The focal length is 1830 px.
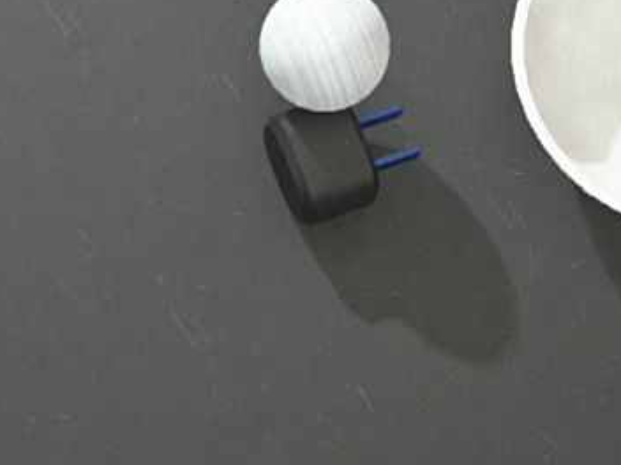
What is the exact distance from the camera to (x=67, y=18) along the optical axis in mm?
502

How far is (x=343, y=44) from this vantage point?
460 mm

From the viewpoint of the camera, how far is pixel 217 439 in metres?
0.472

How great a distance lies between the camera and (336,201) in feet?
1.570

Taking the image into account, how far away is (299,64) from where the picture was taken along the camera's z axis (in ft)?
1.515

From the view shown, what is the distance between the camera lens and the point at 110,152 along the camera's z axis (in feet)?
1.615

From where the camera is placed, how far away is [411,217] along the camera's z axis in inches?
19.65

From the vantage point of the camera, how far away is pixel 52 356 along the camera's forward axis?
473 millimetres

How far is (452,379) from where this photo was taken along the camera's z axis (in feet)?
1.596
